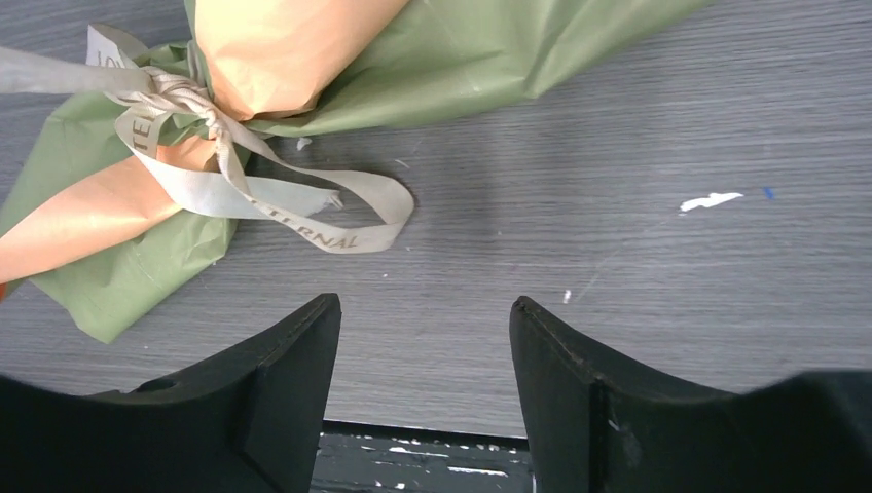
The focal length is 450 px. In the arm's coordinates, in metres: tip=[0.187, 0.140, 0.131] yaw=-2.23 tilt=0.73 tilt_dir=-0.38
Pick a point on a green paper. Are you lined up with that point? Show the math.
Green paper: at (464, 57)
Going straight down, the gripper lands at: (473, 248)
Error right in the image ≈ 0.003 m
Error up in the image ≈ 0.094 m
Image right, in the arm's axes = (cos(yaw), sin(yaw)) = (cos(-2.23), sin(-2.23)) = (-0.612, -0.790)
Image up, in the arm's axes = (-sin(yaw), cos(yaw)) = (0.790, -0.612)
Move = error right × image right + error up × image up = 0.003 × (-0.612, -0.790) + 0.094 × (0.790, -0.612) = (0.072, -0.060) m
Target = tip + move = (0.187, 0.140) + (0.072, -0.060) = (0.259, 0.080) m
Length of the move = √(0.072² + (-0.060)²) = 0.094 m
Lined up (within 0.02 m)? 0.094 ≥ 0.02, so no
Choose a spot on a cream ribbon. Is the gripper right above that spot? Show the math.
Cream ribbon: at (161, 95)
Going straight down, the gripper lands at: (473, 248)
Error right in the image ≈ -0.132 m
Error up in the image ≈ 0.080 m
Image right, in the arm's axes = (cos(yaw), sin(yaw)) = (cos(-2.23), sin(-2.23)) = (-0.612, -0.790)
Image up, in the arm's axes = (-sin(yaw), cos(yaw)) = (0.790, -0.612)
Move = error right × image right + error up × image up = -0.132 × (-0.612, -0.790) + 0.080 × (0.790, -0.612) = (0.144, 0.055) m
Target = tip + move = (0.187, 0.140) + (0.144, 0.055) = (0.331, 0.195) m
Length of the move = √(0.144² + 0.055²) = 0.154 m
Lined up (within 0.02 m)? 0.154 ≥ 0.02, so no
